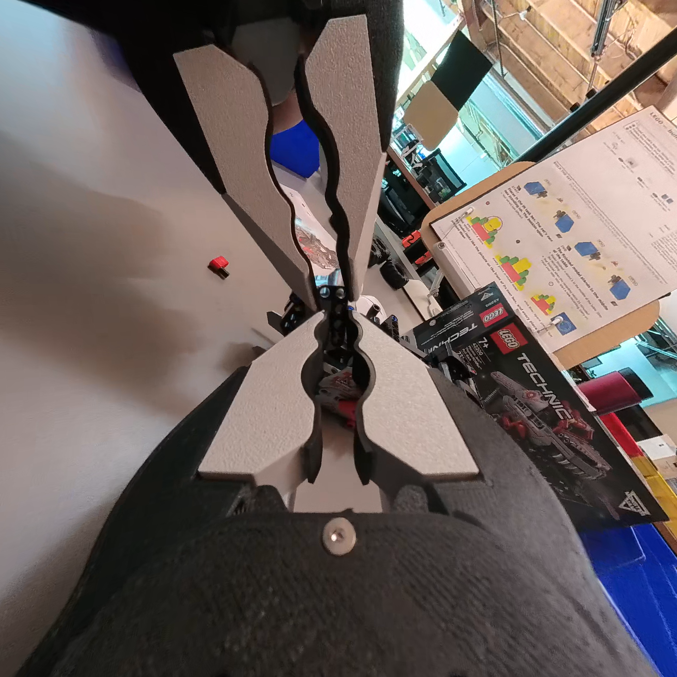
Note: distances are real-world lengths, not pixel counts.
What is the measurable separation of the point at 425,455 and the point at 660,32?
232.36 inches

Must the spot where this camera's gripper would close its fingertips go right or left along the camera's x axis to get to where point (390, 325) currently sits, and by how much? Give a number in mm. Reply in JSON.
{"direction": "right", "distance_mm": 38}

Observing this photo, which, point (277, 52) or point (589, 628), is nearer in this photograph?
point (589, 628)

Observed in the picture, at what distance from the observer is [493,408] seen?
0.37m

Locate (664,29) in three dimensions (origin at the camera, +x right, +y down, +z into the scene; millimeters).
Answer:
(3363, -3188, 2927)

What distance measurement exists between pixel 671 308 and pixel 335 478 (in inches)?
284.30

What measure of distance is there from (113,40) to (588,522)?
2.493 feet

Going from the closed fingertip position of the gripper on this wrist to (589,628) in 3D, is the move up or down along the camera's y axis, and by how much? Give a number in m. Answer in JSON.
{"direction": "down", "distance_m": 0.058}

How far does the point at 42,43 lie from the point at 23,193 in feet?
0.60

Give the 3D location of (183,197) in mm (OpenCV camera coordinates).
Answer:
(-136, -124, 250)

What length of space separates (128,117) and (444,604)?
378 mm

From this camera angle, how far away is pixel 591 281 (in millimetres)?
443

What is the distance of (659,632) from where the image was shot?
397 mm

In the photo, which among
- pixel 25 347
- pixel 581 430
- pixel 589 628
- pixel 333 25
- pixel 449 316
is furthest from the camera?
pixel 449 316

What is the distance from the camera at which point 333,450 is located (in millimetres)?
215

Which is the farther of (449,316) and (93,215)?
(449,316)

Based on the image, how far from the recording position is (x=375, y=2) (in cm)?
9.5

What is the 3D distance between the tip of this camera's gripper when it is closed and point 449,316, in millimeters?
325

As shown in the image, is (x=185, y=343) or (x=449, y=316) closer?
(x=185, y=343)

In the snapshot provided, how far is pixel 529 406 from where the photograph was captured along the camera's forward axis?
0.35 m

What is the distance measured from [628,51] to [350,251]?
6472mm

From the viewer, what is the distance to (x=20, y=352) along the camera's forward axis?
0.12 meters

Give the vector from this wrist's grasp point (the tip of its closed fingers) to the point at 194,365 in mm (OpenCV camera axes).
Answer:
(-88, 31, 22)

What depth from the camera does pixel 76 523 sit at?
10.7cm

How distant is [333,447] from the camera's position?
0.714 ft

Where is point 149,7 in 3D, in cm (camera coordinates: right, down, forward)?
(-5.7, -10.0, 8.6)

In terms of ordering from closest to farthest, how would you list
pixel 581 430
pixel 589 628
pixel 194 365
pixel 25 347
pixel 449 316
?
1. pixel 589 628
2. pixel 25 347
3. pixel 194 365
4. pixel 581 430
5. pixel 449 316
